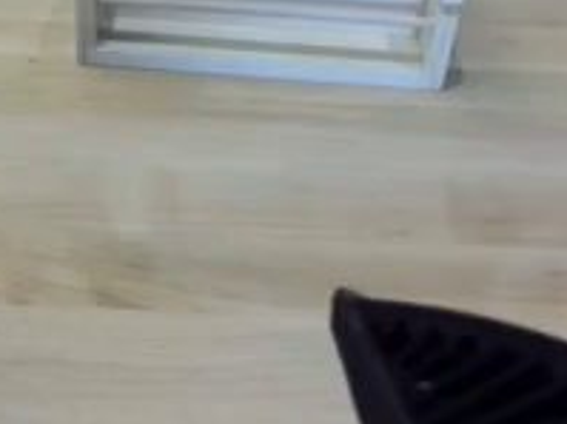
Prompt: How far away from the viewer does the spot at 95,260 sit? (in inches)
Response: Depth: 16.3 inches.

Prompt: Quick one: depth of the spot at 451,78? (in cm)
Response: Around 54.8 centimeters.

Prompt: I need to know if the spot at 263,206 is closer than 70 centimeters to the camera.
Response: yes

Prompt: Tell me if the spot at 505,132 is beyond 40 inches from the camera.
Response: no

